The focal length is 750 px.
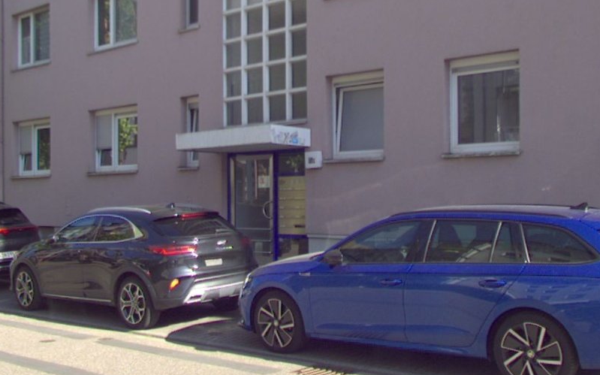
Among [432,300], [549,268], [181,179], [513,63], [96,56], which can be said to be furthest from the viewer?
[96,56]

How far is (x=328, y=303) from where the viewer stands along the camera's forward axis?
7.32 metres

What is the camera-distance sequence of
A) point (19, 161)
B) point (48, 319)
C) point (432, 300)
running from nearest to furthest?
point (432, 300) < point (48, 319) < point (19, 161)

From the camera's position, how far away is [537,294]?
6.04 metres

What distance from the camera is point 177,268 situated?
8.96 metres

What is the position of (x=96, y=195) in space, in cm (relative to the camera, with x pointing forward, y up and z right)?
(1687, -17, -465)

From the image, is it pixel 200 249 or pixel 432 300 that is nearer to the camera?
pixel 432 300

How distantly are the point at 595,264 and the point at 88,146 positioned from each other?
13.4 m

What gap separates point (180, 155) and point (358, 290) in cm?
876

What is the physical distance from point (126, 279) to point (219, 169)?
5.31 m

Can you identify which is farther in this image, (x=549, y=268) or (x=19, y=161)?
(x=19, y=161)

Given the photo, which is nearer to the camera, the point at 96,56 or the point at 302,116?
the point at 302,116

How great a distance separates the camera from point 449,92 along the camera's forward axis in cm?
1161

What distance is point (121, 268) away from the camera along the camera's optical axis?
9384 mm

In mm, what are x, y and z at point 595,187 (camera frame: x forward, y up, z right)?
(10095, -5, 3868)

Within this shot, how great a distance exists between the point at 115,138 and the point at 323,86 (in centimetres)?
613

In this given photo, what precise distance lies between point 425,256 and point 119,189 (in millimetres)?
10861

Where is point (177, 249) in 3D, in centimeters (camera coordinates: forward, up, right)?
(907, -73, -150)

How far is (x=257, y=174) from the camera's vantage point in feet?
50.2

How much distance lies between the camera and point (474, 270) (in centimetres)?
641

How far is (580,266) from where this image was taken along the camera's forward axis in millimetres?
5950

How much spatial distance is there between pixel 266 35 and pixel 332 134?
236cm

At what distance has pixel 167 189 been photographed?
15332mm
